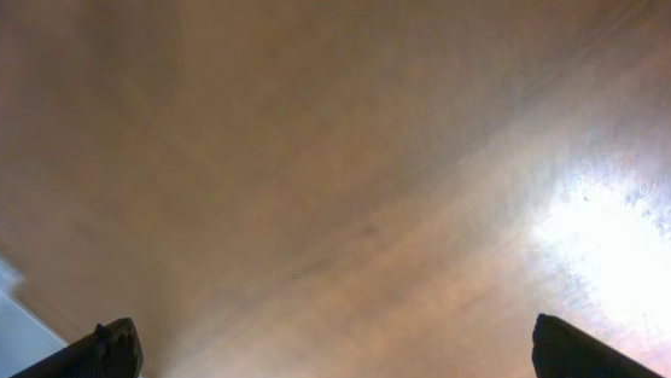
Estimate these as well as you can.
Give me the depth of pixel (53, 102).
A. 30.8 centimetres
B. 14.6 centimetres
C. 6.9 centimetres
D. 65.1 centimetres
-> A. 30.8 centimetres
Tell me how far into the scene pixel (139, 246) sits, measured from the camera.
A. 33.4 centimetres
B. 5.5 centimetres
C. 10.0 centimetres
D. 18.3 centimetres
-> A. 33.4 centimetres
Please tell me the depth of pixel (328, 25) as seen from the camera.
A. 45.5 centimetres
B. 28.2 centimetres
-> B. 28.2 centimetres
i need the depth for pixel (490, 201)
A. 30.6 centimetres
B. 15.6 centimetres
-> A. 30.6 centimetres
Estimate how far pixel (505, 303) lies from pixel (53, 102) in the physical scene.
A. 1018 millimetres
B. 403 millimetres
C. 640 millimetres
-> B. 403 millimetres
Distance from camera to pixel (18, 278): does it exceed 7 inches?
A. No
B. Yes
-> B. Yes
